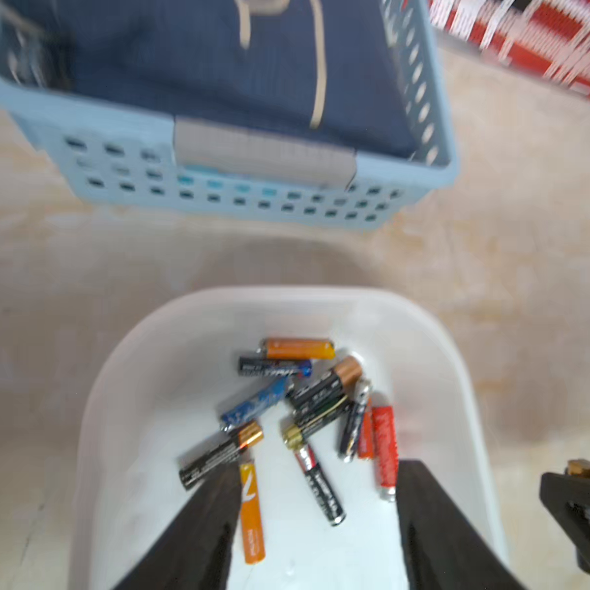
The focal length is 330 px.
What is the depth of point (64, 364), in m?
0.167
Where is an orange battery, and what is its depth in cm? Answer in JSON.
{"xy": [254, 551], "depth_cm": 16.5}
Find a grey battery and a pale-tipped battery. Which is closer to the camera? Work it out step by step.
Grey battery: at (363, 388), depth ≈ 20.0 cm
Pale-tipped battery: at (248, 410), depth ≈ 18.0 cm
Compare the depths: 18.0 < 20.0
Closer to the camera: pale-tipped battery
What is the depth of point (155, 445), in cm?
16.9
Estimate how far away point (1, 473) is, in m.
0.148
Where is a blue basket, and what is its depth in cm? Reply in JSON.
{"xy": [120, 161], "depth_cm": 15.7}
